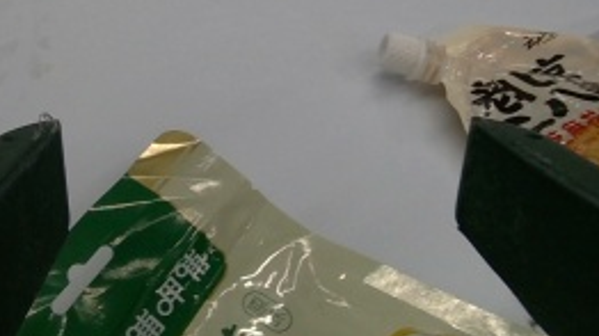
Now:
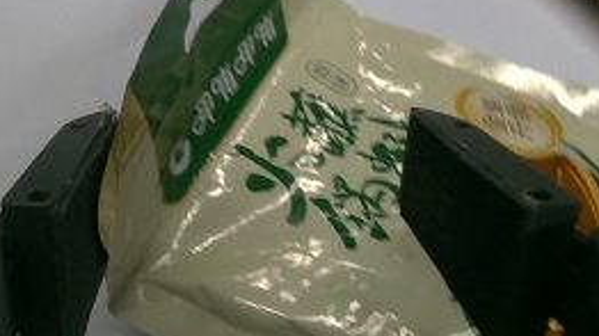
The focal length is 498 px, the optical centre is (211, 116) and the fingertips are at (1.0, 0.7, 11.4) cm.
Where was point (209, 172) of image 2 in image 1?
out of view
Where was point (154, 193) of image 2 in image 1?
out of view
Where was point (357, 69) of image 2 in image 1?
[293, 300]
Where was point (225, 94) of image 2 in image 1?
out of view
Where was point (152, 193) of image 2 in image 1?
out of view
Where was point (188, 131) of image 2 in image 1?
out of view
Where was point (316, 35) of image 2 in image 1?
[258, 259]
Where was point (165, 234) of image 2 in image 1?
out of view
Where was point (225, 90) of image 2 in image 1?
[147, 334]
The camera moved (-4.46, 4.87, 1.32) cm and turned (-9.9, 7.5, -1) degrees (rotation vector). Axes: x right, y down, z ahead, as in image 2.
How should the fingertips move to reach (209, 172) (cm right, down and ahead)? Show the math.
In image 1: out of view, so can't triangulate
Depth ≈ 13.8 cm
Right of the camera = (x - centre x) * depth / focal length = (209 - 211) * 13.8 / 498 = -0.1 cm
Down from the camera = (y - centre y) * depth / focal length = (172 - 116) * 13.8 / 498 = 1.6 cm
From the fingertips = (right, down, depth) - fingertips = (-0.1, 1.6, 13.8) - (1.0, 0.7, 11.4) = (-1.1, 0.9, 2.4) cm
Between the fingers? no
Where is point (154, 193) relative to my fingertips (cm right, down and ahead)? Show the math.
In image 1: out of view, so can't triangulate
Depth ≈ 11.3 cm
Right of the camera = (x - centre x) * depth / focal length = (154 - 211) * 11.3 / 498 = -1.3 cm
Down from the camera = (y - centre y) * depth / focal length = (193 - 116) * 11.3 / 498 = 1.7 cm
From the fingertips = (right, down, depth) - fingertips = (-1.3, 1.7, 11.3) - (1.0, 0.7, 11.4) = (-2.3, 1.0, -0.1) cm
Between the fingers? maybe
